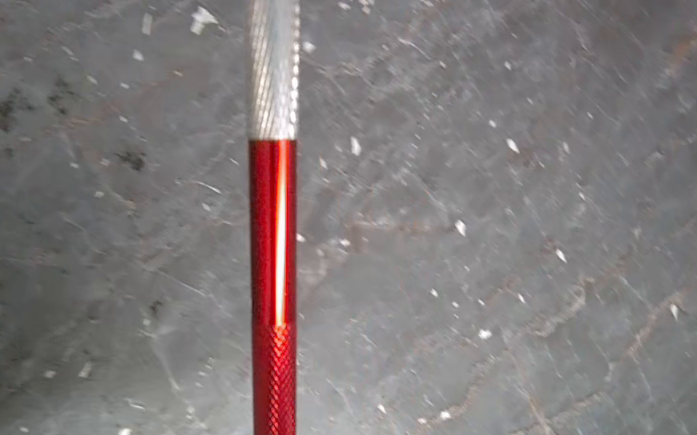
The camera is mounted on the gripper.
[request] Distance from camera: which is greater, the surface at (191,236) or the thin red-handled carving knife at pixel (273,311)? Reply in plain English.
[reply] That's the surface at (191,236).
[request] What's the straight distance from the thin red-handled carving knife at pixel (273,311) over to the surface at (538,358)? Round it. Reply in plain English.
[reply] About 20 cm.
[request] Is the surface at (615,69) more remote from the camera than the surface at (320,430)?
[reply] Yes.
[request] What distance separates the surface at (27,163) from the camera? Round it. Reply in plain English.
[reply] That's 17 cm.
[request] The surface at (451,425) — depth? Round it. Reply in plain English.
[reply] About 22 cm.
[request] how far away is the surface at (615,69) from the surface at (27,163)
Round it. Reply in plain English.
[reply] Roughly 30 cm.
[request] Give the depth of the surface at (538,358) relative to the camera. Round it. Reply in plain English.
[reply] It's about 25 cm away.
